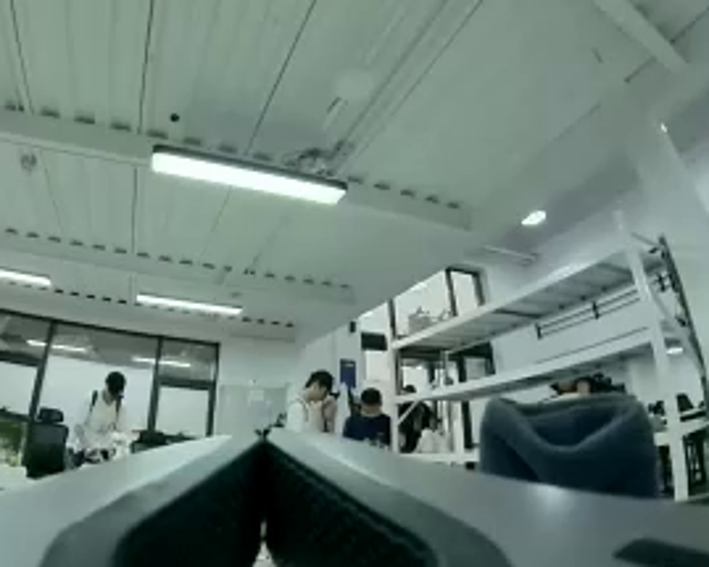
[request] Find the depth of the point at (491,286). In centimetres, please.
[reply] about 919.2cm
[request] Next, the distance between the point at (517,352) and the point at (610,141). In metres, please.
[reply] about 6.855m
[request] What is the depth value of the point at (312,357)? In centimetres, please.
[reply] about 601.8cm
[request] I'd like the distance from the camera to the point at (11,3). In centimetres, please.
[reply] about 115.9cm
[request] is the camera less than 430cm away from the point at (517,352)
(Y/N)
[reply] N
